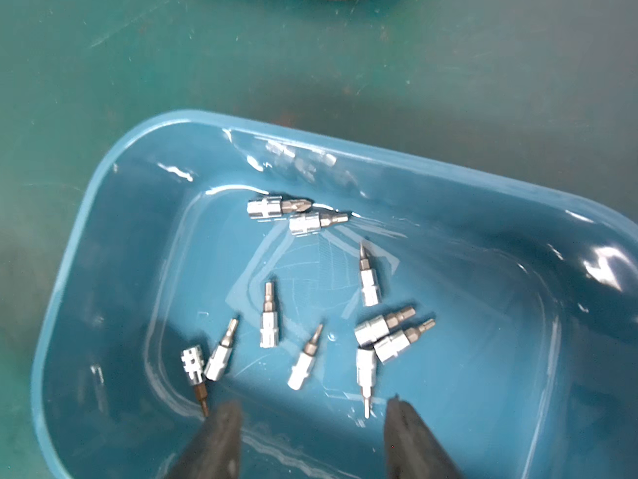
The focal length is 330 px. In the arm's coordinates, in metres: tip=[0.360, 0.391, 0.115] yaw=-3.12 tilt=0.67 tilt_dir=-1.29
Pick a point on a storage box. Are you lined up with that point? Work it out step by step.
Storage box: pixel (100, 252)
Where the gripper would land if lowered vertically: (343, 363)
Error right in the image: about -0.119 m
Error up in the image: about 0.055 m
Image right, in the arm's axes = (cos(yaw), sin(yaw)) = (cos(-3.12), sin(-3.12)) = (-1.000, -0.022)
Image up, in the arm's axes = (-sin(yaw), cos(yaw)) = (0.022, -1.000)
Move = error right * image right + error up * image up = -0.119 * (-1.000, -0.022) + 0.055 * (0.022, -1.000) = (0.120, -0.052) m
Goal = tip + move = (0.360, 0.391) + (0.120, -0.052) = (0.480, 0.339) m
Distance to move = sqrt(0.120^2 + (-0.052)^2) = 0.131 m
Lined up (within 0.02 m)? 0.131 >= 0.02, so no
